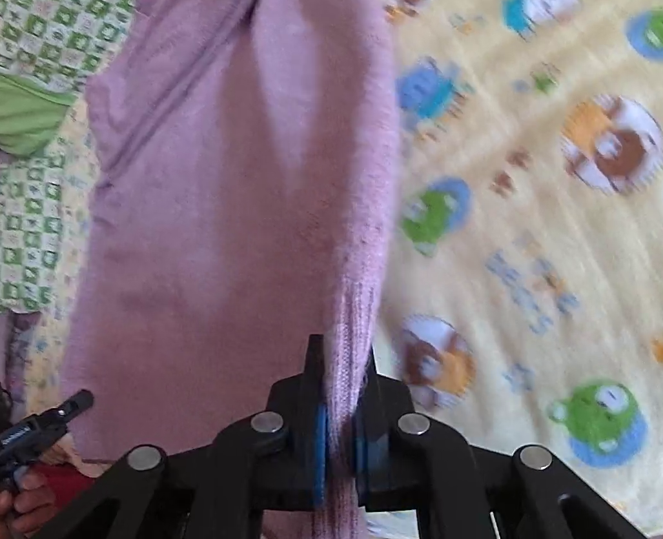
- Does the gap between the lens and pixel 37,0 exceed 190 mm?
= Yes
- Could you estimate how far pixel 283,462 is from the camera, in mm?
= 76
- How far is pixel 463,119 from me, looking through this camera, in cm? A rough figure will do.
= 14
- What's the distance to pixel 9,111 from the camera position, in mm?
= 602
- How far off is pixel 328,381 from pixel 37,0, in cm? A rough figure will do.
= 74
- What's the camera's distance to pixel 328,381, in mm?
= 99
